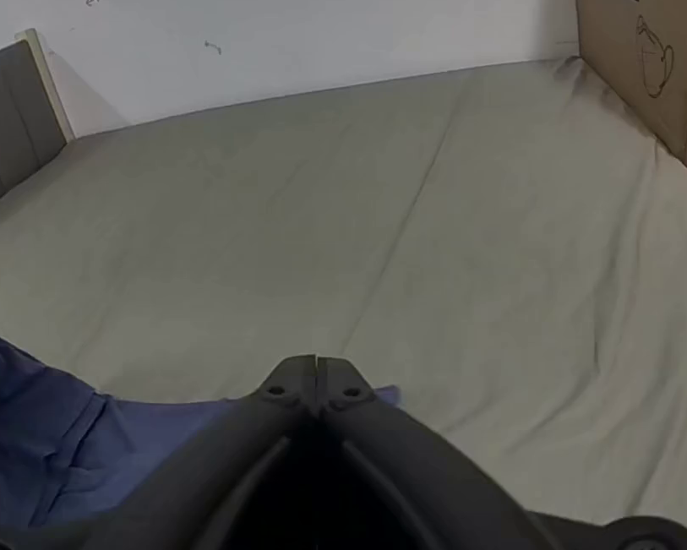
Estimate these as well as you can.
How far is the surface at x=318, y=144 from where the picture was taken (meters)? Roughly 0.854 m.
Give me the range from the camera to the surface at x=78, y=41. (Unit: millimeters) Roughly 1149 mm.
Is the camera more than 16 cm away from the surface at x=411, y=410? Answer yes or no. Yes.
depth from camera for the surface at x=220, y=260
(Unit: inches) Roughly 23.8 in.
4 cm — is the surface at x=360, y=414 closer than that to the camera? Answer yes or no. No.
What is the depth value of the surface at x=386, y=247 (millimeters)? Roughly 561 mm.
